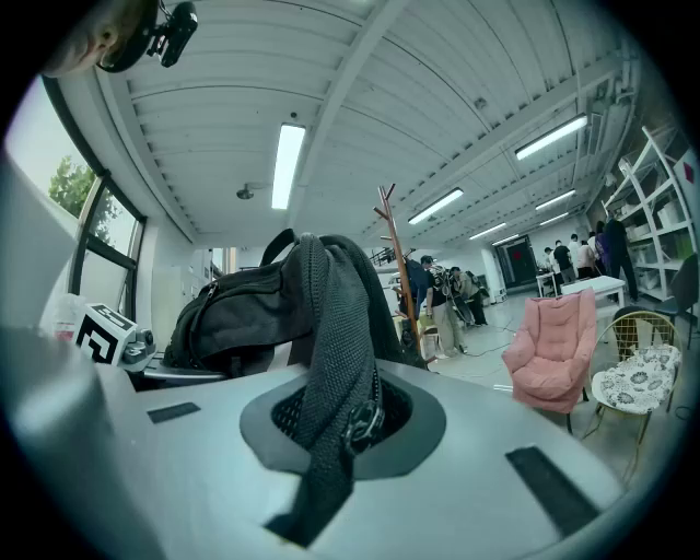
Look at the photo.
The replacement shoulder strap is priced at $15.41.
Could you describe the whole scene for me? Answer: This is a wide fisheye view of a bright indoor workspace with a white ribbed ceiling and windows on the left. A black bag sits close to the camera, with a wooden coat stand behind it and seating off to the right. Several people are gathered in the background near tables and shelves.
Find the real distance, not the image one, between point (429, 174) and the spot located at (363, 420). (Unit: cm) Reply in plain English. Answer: It's about 305.6 centimeters.
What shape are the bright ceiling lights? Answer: They are long, narrow rectangles.
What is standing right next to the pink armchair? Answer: A chair with a gold wire frame and a floral-patterned cushion is next to it.
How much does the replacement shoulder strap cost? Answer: The replacement shoulder strap costs $15.41.
